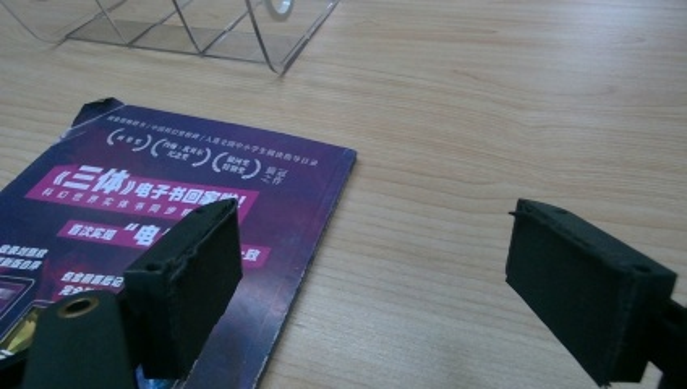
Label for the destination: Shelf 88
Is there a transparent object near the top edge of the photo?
Yes, a transparent rack-like object is partly visible near the top edge.
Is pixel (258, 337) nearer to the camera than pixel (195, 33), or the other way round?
pixel (258, 337)
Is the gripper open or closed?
It is open.
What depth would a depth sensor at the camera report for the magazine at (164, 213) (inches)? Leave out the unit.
7.1
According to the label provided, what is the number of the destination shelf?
Shelf 88
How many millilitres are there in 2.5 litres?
2,500 millilitres
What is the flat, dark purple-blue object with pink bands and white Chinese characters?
It is a magazine or thin book.
